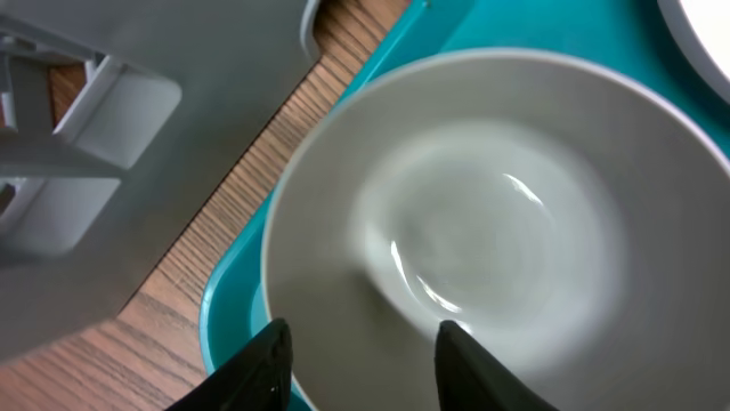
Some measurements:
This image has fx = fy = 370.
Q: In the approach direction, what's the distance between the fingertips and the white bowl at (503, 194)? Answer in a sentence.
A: To be level with the white bowl at (503, 194), the gripper must still advance 48 mm.
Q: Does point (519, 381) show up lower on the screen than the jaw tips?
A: Yes.
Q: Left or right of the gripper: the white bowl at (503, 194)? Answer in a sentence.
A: For alignment with the white bowl at (503, 194), the direction of travel is right.
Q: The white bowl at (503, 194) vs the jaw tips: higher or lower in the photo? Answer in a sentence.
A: In the photo, the white bowl at (503, 194) appears higher than the jaw tips.
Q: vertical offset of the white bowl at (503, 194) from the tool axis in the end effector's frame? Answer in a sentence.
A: In the gripper's own frame, the vertical correction needed to align with the white bowl at (503, 194) is 20 mm up.
